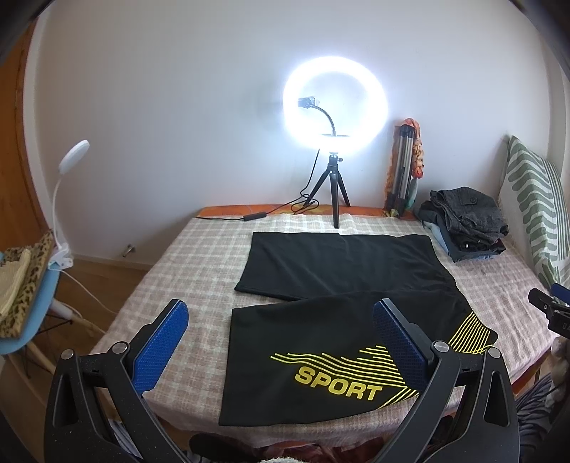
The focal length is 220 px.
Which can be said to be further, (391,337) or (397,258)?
(397,258)

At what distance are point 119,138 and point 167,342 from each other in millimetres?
922

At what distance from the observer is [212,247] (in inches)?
21.19

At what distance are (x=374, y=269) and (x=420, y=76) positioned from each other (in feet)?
2.05

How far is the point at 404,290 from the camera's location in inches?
14.20

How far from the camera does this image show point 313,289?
397 mm

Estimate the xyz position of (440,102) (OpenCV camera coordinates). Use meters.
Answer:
(0.533, -0.443, 0.478)

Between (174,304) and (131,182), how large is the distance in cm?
89.5

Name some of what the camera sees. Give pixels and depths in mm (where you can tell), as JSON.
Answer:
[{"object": "small tripod", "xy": [333, 177], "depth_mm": 596}, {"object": "blue chair", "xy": [42, 310]}]

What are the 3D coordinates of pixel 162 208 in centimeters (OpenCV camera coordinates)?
(-47.9, -10.9, 79.6)

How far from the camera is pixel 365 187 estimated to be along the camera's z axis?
68.5 centimetres

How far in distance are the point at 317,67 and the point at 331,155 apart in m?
0.26

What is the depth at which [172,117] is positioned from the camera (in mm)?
601

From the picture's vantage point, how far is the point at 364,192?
2.280 feet

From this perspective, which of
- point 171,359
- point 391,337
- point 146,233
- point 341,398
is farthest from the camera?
point 146,233

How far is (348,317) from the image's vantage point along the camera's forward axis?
1.065ft

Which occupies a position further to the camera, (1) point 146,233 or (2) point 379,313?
(1) point 146,233

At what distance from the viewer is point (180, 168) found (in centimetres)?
70.0
